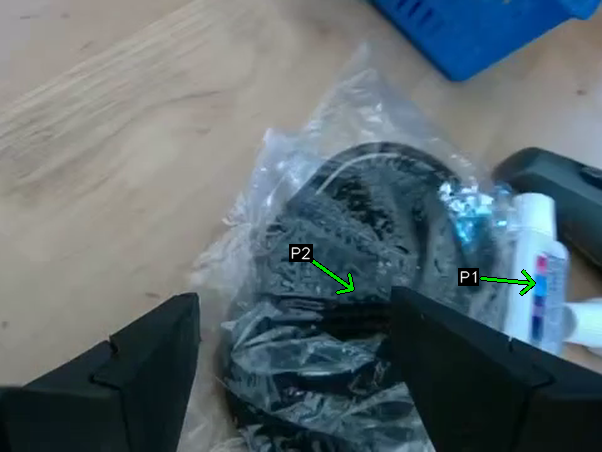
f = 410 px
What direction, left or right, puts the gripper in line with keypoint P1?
right

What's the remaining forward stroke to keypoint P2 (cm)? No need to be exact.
2 cm

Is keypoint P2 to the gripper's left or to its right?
right

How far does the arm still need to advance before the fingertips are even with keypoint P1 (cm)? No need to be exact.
4 cm

